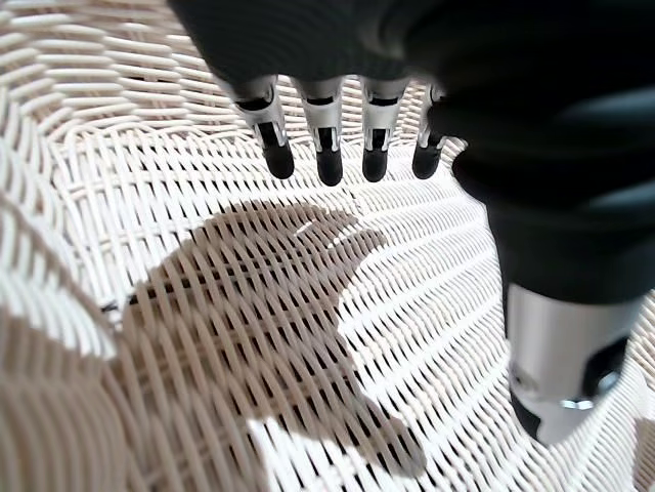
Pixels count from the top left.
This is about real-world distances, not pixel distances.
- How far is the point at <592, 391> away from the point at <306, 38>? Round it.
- 9 centimeters
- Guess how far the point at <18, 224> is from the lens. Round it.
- 8 centimeters
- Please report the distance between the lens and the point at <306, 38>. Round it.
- 6 centimeters
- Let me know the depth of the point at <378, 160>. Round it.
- 16 centimeters
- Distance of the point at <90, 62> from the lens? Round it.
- 12 centimeters
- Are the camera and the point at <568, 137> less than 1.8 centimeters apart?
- no
